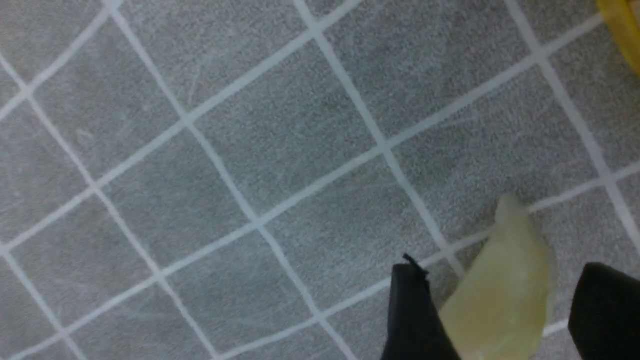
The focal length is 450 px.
range to point 291,343	16 cm.
further back: point 115,196 or the dumpling at 500,295	Point 115,196.
point 503,271 observed depth	12 cm.
est. distance point 176,113 to the dumpling at 500,295	11 cm.
distance from camera to point 21,178	16 cm.
point 295,113 camera range	13 cm.
point 196,15 z distance from camera	13 cm.
